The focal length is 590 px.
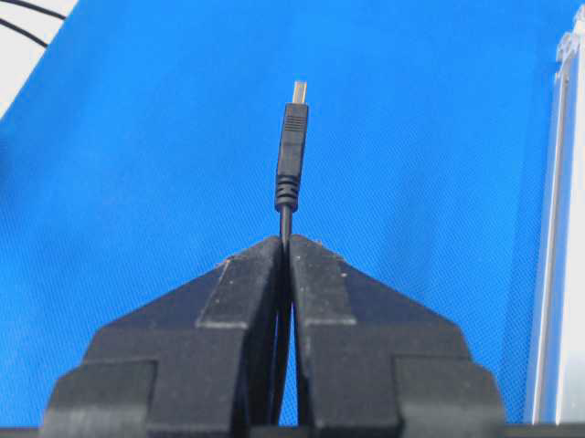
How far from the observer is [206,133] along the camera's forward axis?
268mm

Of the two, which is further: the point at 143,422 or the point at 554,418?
the point at 554,418

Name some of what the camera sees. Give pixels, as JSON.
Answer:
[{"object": "wire", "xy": [291, 160]}]

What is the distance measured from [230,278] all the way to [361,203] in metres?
0.149

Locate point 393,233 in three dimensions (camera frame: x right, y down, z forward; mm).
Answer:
(43, 2, 246)

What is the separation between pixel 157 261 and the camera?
0.788 ft

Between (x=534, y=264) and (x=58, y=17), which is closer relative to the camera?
(x=534, y=264)

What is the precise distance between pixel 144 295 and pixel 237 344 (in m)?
0.165

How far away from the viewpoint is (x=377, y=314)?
88 millimetres

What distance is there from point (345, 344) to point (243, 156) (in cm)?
19.3

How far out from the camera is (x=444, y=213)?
0.820ft

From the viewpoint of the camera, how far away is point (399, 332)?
0.080m

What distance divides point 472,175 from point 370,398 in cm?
20.6

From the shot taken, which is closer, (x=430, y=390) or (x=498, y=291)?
(x=430, y=390)

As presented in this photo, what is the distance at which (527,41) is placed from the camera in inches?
11.51

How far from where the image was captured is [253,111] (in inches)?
10.79

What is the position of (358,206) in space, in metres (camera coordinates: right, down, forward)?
(0.030, -0.009, 0.252)

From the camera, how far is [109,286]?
235 millimetres
